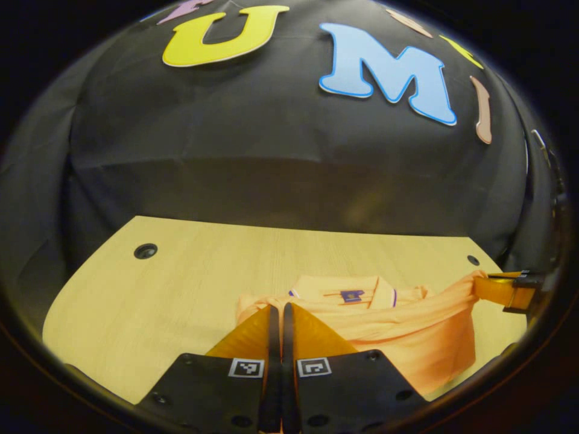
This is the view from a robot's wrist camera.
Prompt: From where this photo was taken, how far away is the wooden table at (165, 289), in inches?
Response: 9.8 inches, roughly.

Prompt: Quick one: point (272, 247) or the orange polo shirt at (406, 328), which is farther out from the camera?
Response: Looks like point (272, 247).

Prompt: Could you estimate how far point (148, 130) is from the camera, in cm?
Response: Close to 33.8 centimetres.

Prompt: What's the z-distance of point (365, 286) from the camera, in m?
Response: Its depth is about 0.295 metres.

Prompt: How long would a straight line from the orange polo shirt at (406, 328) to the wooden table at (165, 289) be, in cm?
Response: My estimate is 38.0 centimetres.

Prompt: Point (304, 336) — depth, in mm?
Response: Roughly 90 millimetres.

